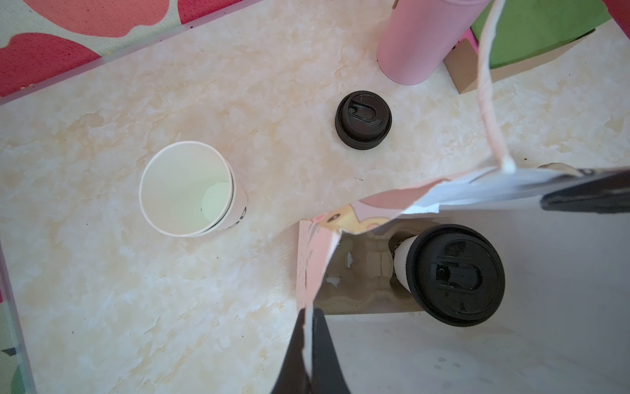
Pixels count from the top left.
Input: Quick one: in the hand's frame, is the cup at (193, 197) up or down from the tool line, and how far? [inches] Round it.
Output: 2 in down
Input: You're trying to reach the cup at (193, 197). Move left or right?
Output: left
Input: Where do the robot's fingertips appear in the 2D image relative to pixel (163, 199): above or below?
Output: below
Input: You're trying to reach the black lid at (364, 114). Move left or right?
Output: right
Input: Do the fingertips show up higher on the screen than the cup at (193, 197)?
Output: no
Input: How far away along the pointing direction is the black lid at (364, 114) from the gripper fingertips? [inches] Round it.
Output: 12 in
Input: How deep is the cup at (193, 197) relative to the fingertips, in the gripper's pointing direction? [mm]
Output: 197 mm
